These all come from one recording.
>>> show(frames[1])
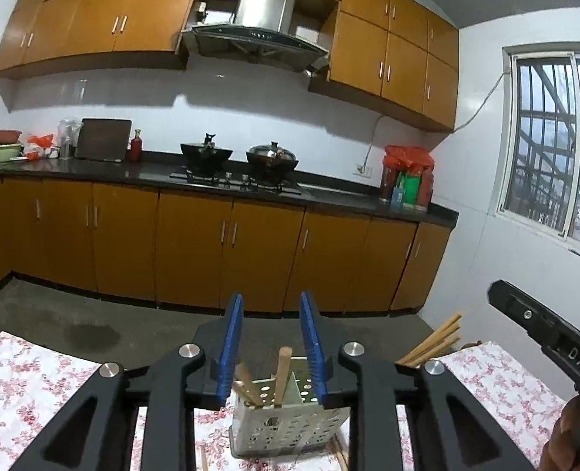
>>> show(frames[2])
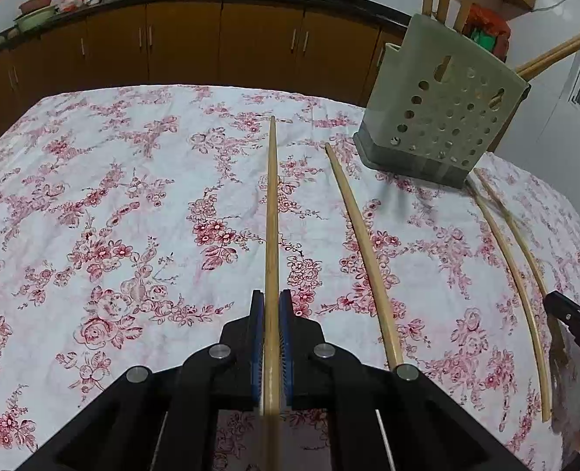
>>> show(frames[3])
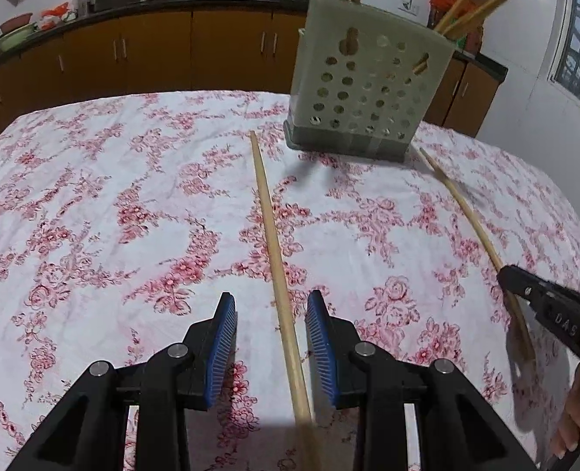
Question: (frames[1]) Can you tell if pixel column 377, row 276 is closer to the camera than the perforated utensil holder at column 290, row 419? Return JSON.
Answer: {"estimate": false}

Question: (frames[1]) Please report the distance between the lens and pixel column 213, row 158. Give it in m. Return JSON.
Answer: {"estimate_m": 1.39}

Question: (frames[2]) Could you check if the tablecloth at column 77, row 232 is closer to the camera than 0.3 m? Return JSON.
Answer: {"estimate": true}

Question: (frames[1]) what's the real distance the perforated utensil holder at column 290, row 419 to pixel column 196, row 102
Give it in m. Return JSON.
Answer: {"estimate_m": 1.86}

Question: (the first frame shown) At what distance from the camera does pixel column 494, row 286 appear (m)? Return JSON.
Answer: {"estimate_m": 0.15}

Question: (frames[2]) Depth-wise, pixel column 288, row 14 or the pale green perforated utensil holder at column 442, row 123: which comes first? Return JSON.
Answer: {"estimate": "pale green perforated utensil holder at column 442, row 123"}

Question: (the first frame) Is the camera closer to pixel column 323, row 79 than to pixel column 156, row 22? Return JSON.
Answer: {"estimate": false}

